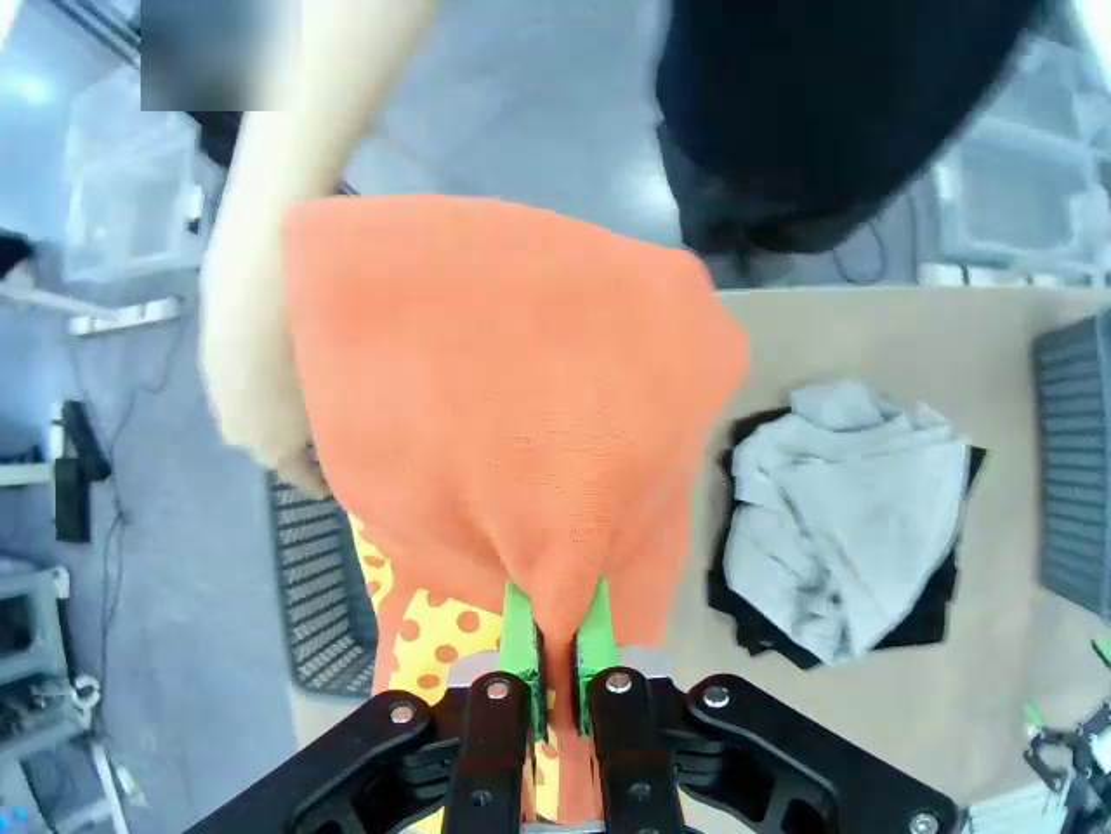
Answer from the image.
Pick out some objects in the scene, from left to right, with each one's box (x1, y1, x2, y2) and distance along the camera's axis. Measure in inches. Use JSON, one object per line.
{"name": "clear plastic bin", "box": [66, 136, 203, 281], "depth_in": 64.8}
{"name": "clear plastic bin", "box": [66, 66, 196, 179], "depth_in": 64.0}
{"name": "dark gray plastic basket", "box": [269, 478, 377, 700], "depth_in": 22.3}
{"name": "black cloth", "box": [707, 408, 986, 669], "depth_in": 17.7}
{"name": "light gray cloth", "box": [724, 381, 969, 664], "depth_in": 18.4}
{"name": "clear plastic bin", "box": [934, 122, 1108, 275], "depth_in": 51.8}
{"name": "dark gray plastic basket", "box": [1035, 311, 1111, 617], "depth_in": 18.0}

